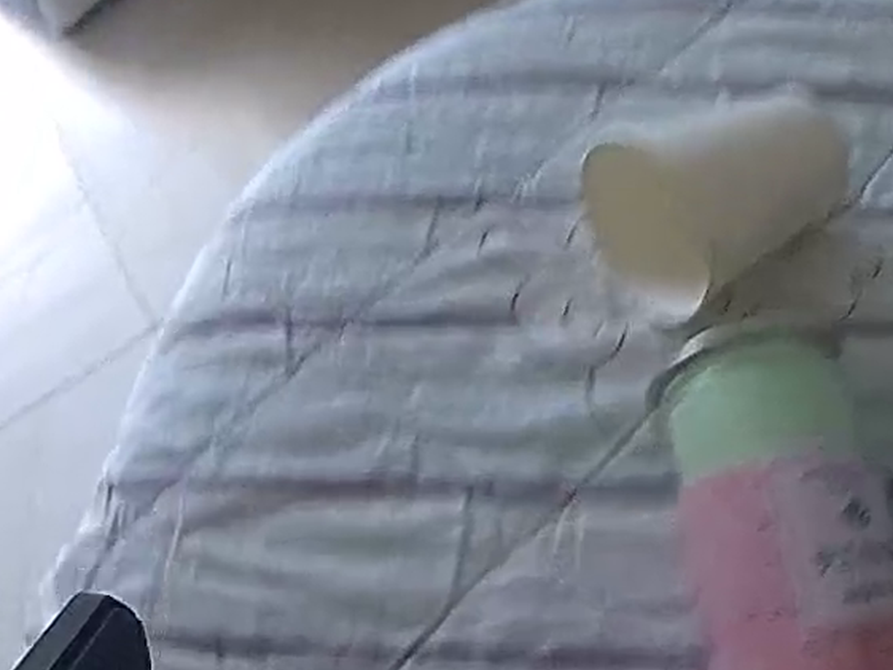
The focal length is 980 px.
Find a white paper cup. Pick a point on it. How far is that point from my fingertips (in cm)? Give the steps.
Where the fingertips would meet: pixel (543, 574), depth ≈ 13.1 cm
White paper cup: pixel (688, 201), depth ≈ 32.7 cm
Forward = object depth - fingertip depth = 32.7 - 13.1 = 19.6 cm
Right of the fingertips ≈ 4.8 cm
Down from the fingertips ≈ -7.4 cm
Distance = √(forward² + right² + down²) = √(19.6² + 4.8² + (-7.4)²) = 21.5 cm
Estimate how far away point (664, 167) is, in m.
0.329
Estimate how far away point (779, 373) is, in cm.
29.2
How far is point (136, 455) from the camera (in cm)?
34.5
